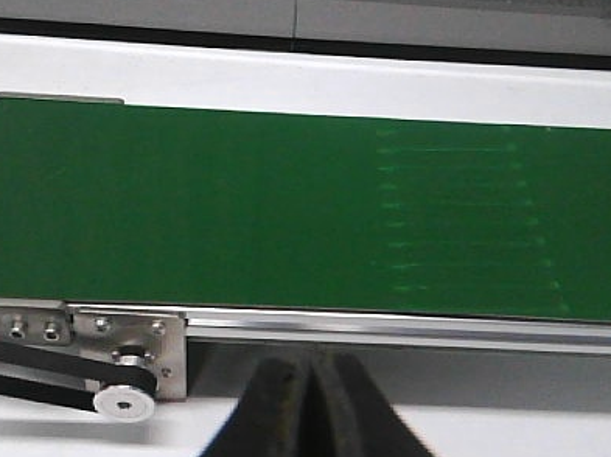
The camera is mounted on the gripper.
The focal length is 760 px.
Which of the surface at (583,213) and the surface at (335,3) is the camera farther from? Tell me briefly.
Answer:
The surface at (335,3) is deeper.
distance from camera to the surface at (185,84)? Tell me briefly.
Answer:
58.2 cm.
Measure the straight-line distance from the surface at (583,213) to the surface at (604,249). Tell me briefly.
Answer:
Estimated: 2.6 cm.
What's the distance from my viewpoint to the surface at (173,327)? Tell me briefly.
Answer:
It's roughly 34.5 cm from the lens.
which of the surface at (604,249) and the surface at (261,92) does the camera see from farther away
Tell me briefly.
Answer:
It would be the surface at (261,92).
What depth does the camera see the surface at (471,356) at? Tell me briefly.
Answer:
The camera is 41.8 cm from the surface at (471,356).
